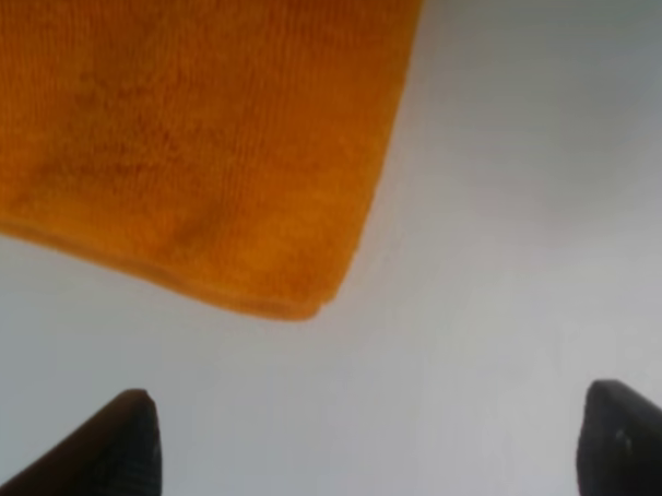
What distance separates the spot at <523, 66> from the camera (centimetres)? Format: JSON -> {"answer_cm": 14.0}
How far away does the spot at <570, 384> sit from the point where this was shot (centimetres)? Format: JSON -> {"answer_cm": 17.3}
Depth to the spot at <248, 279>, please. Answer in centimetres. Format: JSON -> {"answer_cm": 17.5}
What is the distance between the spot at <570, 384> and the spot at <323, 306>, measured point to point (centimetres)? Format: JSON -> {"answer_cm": 6.8}
